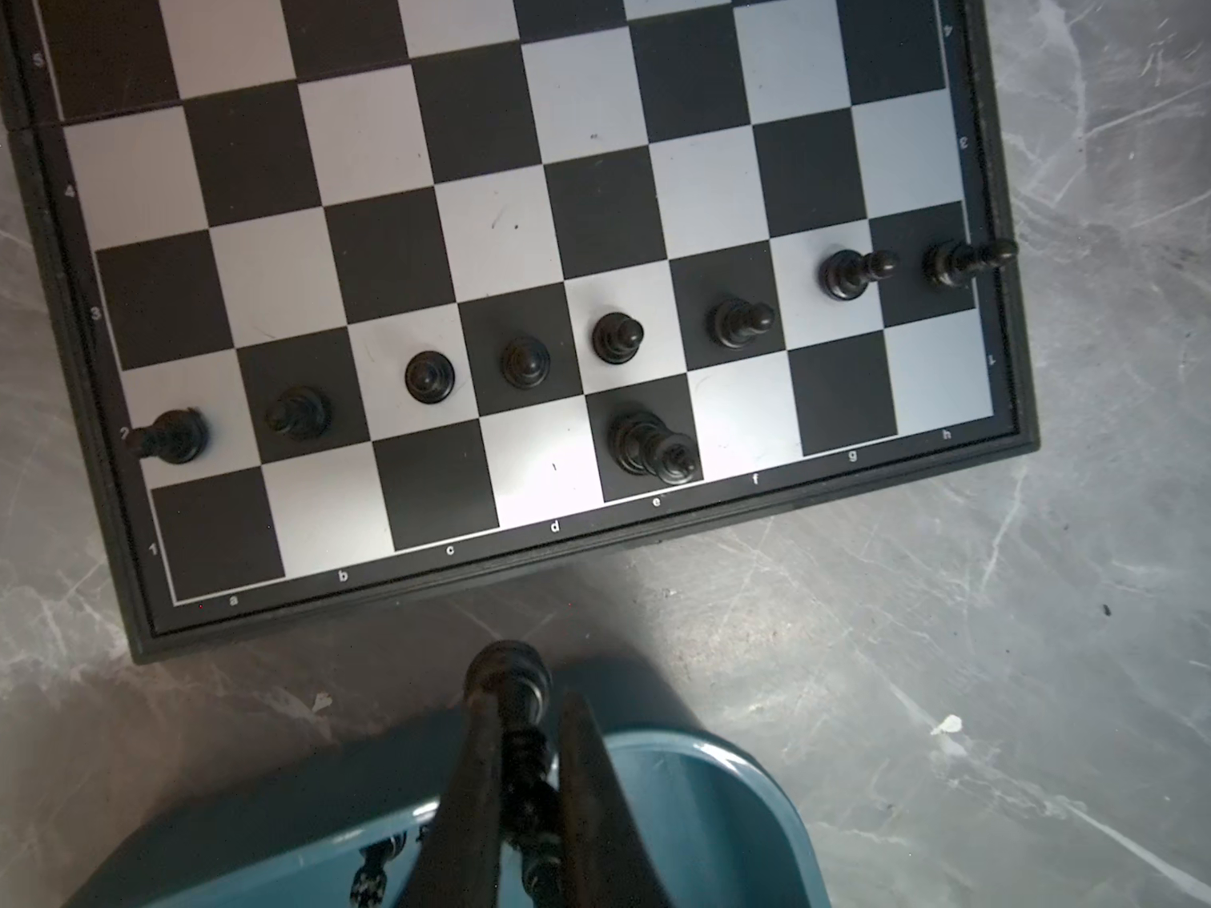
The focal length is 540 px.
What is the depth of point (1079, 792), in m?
0.224
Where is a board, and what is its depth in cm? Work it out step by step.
Position in the image: (355, 158)
Edges: (50, 304), (990, 87)
Span in the image = √((990 − 50)² + (304 − 87)²) = 965 px
Physical span ≈ 31.4 cm
Depth = focal length × physical span / span in the image = 540 × 31.4 / 965 = 17.6 cm
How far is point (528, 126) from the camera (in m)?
0.174
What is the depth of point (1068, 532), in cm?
21.8
